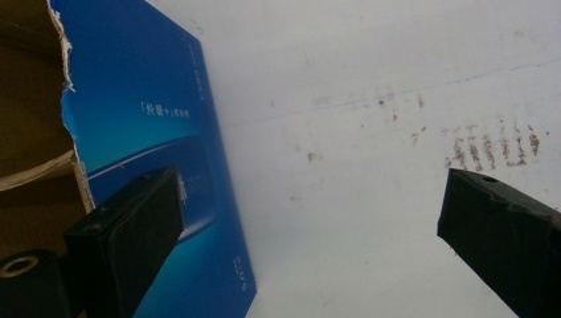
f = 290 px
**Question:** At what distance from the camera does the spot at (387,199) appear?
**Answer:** roughly 25.3 centimeters

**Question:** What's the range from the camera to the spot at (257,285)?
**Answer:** roughly 28.2 centimeters

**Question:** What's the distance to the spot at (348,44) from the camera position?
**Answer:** roughly 24.3 centimeters

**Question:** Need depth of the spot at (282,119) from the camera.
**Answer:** roughly 25.8 centimeters

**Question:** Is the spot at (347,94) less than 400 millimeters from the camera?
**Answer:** yes

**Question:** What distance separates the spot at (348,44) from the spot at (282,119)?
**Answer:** roughly 8.5 centimeters

